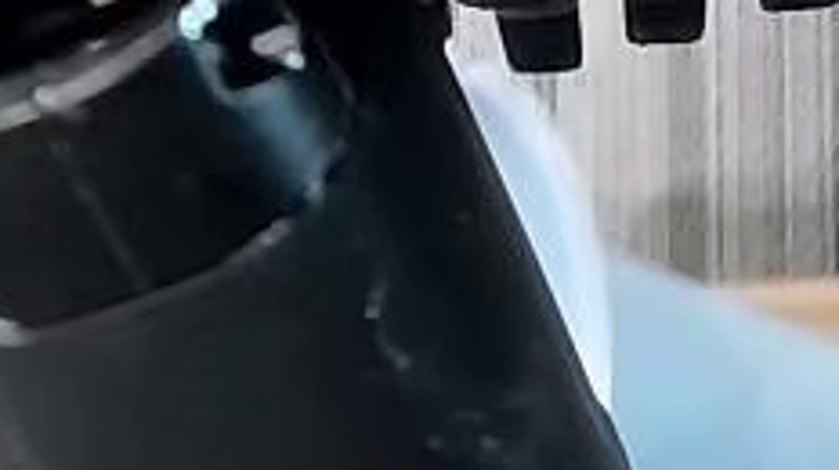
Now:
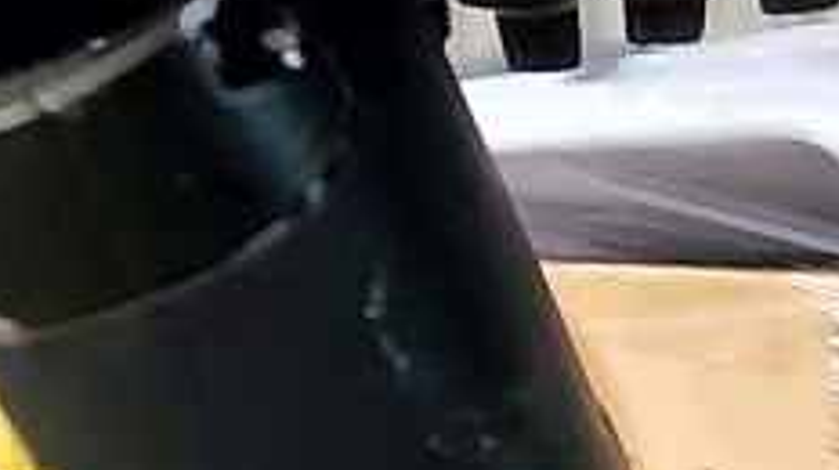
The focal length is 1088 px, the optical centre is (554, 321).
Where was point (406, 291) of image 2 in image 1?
on the gripper
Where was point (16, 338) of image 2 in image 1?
on the gripper
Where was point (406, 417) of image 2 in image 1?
on the gripper
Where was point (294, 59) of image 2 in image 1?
on the gripper
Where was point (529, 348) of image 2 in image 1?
on the gripper
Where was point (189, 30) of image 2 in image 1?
on the gripper
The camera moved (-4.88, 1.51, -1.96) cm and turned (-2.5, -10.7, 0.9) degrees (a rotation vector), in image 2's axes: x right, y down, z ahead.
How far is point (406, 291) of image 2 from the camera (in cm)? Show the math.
Same point in image 1: it moves with the camera, so can't triangulate
Depth by eye ≈ 6.8 cm
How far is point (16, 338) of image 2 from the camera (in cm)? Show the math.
Same point in image 1: it moves with the camera, so can't triangulate
Depth by eye ≈ 6.5 cm
